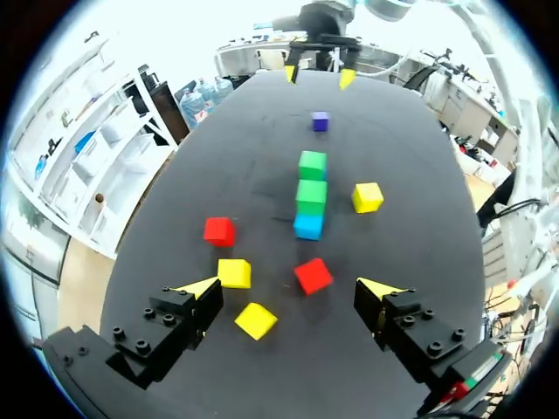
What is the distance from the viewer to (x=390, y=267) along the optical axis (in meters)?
0.208

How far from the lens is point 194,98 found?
1.493 meters

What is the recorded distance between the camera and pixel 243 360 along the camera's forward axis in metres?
0.164

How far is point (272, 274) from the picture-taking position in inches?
8.62

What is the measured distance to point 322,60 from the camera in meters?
1.567

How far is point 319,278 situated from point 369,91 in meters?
0.596

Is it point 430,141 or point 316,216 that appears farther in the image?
point 430,141

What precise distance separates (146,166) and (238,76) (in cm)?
192.8

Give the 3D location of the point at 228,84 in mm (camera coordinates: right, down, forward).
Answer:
(-657, -1427, 1587)

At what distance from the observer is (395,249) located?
21.9 cm

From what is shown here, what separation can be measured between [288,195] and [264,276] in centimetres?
12.3

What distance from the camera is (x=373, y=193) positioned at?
23.1 centimetres

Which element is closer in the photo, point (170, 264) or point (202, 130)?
point (170, 264)

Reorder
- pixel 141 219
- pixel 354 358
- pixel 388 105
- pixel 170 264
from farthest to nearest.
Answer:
pixel 388 105, pixel 141 219, pixel 170 264, pixel 354 358

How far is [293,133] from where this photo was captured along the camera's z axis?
352mm

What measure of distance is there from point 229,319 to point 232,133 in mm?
365

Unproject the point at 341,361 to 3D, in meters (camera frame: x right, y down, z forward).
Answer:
(0.062, 0.173, 0.156)

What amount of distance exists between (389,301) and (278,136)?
1.153ft

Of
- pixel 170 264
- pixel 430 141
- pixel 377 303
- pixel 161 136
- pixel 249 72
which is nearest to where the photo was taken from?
pixel 377 303

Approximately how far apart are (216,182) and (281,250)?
168mm

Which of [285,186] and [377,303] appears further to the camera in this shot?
[285,186]

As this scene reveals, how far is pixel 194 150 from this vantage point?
14.09 inches

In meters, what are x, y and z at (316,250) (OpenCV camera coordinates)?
(0.037, 0.048, 0.230)
